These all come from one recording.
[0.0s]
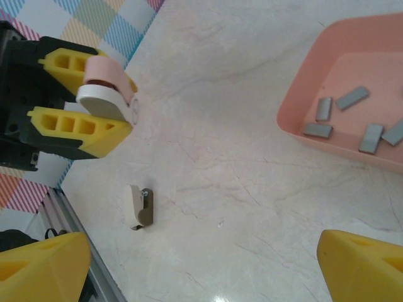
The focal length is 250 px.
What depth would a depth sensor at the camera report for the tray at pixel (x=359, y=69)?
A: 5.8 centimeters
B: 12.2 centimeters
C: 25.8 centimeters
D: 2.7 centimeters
C
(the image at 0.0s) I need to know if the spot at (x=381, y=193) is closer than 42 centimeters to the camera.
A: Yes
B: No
A
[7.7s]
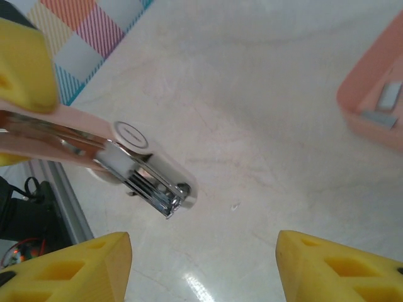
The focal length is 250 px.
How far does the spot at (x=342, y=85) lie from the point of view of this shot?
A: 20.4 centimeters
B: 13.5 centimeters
A
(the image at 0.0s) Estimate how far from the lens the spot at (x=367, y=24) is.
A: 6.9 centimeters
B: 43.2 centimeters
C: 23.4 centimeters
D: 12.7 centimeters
C
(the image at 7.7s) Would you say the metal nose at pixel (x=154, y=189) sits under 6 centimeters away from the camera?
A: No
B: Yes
A
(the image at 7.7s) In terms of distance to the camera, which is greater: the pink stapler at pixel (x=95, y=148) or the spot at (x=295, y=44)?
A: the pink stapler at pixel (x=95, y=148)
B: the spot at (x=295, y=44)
B
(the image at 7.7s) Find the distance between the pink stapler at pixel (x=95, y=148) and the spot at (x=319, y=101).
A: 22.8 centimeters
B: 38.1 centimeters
A
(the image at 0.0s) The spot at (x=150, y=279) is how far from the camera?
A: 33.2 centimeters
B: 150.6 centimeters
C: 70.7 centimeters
A
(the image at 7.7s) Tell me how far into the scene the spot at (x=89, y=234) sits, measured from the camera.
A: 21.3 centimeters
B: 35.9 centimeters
B
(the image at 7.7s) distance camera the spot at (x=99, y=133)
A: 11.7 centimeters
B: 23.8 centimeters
A
